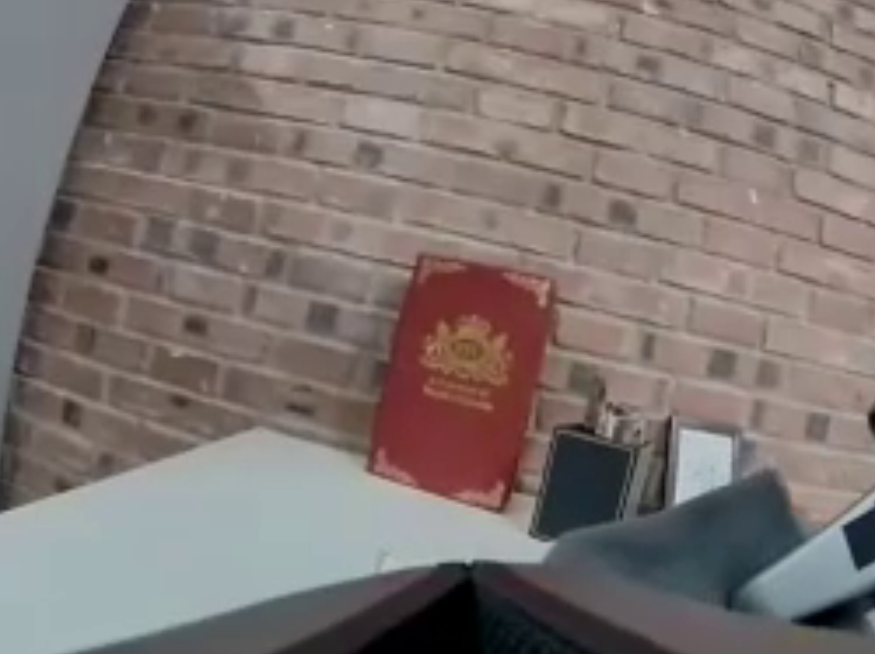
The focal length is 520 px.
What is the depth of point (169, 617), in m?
0.237
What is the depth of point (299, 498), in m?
0.476
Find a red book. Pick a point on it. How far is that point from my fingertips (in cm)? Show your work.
Where the fingertips would meet: pixel (510, 551), depth: about 11.0 cm
Red book: pixel (470, 327), depth: about 61.0 cm
Forward = object depth - fingertip depth = 61.0 - 11.0 = 50.0 cm
Right of the fingertips: about -1.3 cm
Down from the fingertips: about -3.4 cm
Distance = sqrt(forward^2 + right^2 + down^2) = sqrt(50.0^2 + (-1.3)^2 + (-3.4)^2) = 50.1 cm
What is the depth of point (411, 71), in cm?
73.2
